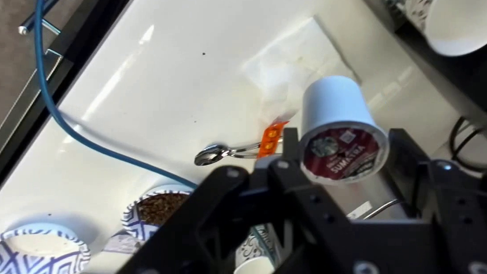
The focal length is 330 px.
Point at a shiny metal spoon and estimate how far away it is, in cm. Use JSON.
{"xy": [215, 151], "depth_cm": 51.1}
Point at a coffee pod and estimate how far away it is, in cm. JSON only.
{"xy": [343, 143], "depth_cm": 16.0}
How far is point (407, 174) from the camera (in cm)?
14.0
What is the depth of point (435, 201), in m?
0.097
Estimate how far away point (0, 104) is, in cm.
131.6
